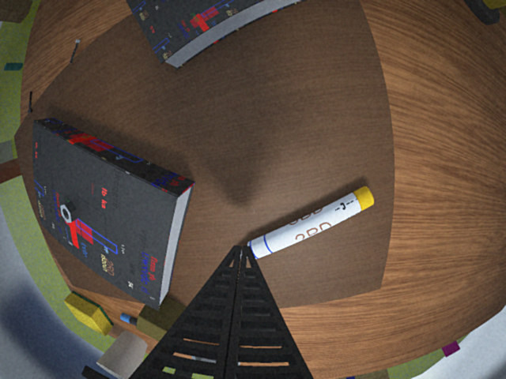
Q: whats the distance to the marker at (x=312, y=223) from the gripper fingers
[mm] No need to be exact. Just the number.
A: 54
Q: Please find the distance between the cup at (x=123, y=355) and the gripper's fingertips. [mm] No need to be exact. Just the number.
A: 377
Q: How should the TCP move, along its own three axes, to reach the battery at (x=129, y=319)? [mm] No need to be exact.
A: left 204, down 209, forward 24
